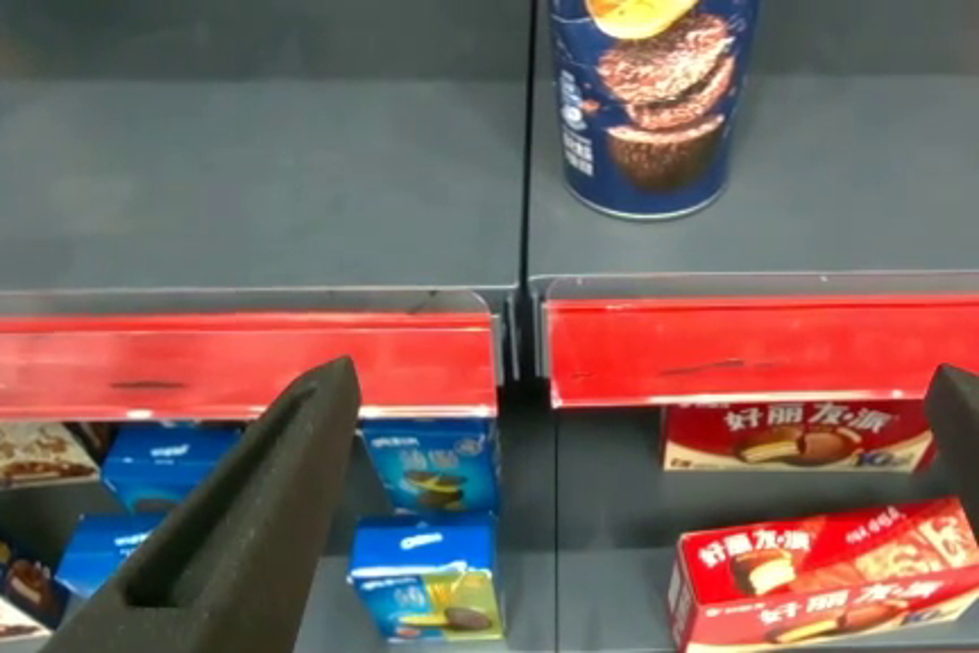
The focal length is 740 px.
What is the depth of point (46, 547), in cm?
56.2
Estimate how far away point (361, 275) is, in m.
0.266
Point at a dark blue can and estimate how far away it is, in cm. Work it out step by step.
Location: (653, 100)
Edge pixels: (560, 109), (735, 109)
Size in pixels = 735 - 560 = 175 px
Real size ≈ 6.1 cm
Depth = focal length × real size / size in pixels = 740 × 6.1 / 175 = 25.8 cm
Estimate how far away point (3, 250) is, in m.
0.273
